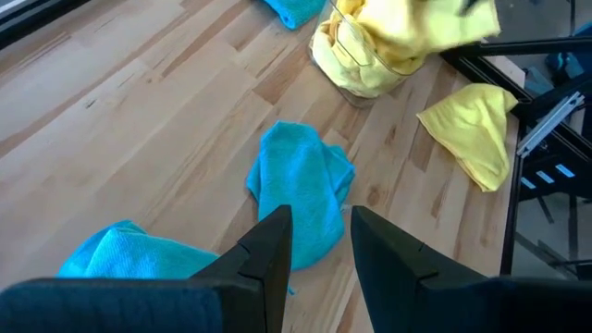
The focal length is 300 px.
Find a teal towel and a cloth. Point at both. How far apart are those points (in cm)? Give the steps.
Teal towel: pixel (122, 253), depth ≈ 25.2 cm
Cloth: pixel (302, 171), depth ≈ 38.7 cm
Offset across the image ≈ 17.0 cm
Depth offset = 38.7 - 25.2 = 13.5 cm
Total distance = √(offset across the image² + depth offset²) = √(17.0² + 13.5²) = 21.7 cm
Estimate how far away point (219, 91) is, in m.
0.416
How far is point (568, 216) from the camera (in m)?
2.139
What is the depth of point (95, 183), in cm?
31.8
